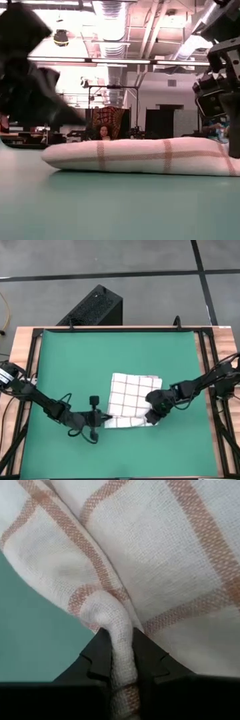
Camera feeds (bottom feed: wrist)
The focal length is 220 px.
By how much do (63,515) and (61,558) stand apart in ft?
0.093

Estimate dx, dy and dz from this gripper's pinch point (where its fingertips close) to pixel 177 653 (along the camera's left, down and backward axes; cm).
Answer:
(-3.4, 1.0, -1.3)

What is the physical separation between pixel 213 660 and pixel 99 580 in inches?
2.85

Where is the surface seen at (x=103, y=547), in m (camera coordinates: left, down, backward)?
(0.010, -0.032, -0.129)

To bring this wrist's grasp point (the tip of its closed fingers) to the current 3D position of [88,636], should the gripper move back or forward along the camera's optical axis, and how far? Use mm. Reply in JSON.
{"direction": "forward", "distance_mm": 50}

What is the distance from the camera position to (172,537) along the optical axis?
10.9 cm

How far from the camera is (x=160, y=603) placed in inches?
4.64

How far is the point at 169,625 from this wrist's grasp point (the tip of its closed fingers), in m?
0.032

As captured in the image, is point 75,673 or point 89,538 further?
point 89,538

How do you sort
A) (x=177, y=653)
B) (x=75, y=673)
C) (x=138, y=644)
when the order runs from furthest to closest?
(x=177, y=653), (x=138, y=644), (x=75, y=673)

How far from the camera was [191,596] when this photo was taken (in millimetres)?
111

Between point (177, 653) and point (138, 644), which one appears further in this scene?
point (177, 653)

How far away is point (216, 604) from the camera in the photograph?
0.109 meters

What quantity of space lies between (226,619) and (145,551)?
5.1cm

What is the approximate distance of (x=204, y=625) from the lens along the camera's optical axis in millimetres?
114

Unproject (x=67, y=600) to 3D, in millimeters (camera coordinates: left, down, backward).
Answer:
(28, 0, -110)

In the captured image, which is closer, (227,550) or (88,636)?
(227,550)

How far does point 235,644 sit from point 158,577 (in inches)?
1.95

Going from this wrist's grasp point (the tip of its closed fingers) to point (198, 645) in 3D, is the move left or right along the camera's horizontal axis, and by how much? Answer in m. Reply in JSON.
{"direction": "right", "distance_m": 0.044}

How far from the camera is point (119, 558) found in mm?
124

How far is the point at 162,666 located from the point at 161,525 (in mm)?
73

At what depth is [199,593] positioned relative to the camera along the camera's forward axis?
110mm

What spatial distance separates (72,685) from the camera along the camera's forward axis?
0.035 metres

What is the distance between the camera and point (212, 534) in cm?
10.3

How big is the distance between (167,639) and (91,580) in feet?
0.174

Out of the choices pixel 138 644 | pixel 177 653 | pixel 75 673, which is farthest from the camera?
pixel 177 653

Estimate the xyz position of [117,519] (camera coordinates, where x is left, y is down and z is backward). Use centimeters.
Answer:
(0.2, -4.5, -12.3)
